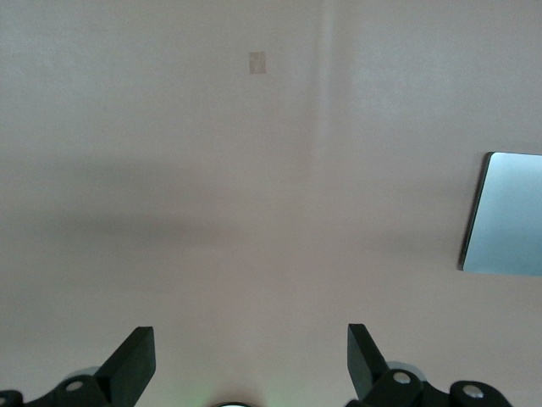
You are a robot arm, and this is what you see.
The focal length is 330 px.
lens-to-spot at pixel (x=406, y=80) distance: 489 millimetres
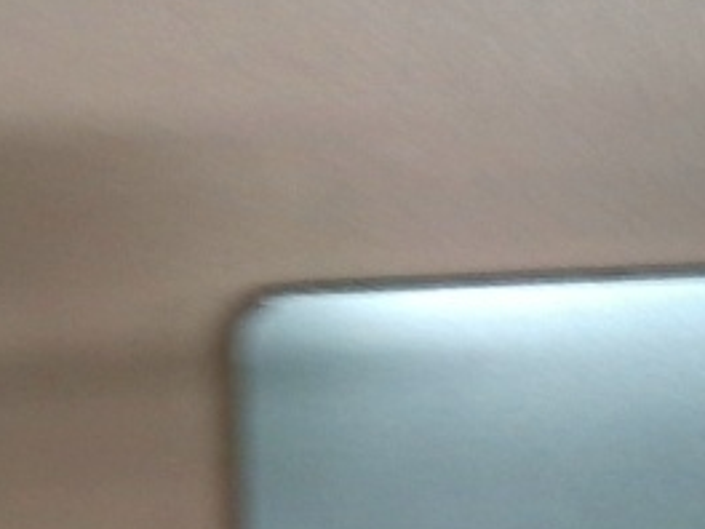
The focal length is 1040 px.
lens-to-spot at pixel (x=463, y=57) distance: 192 millimetres
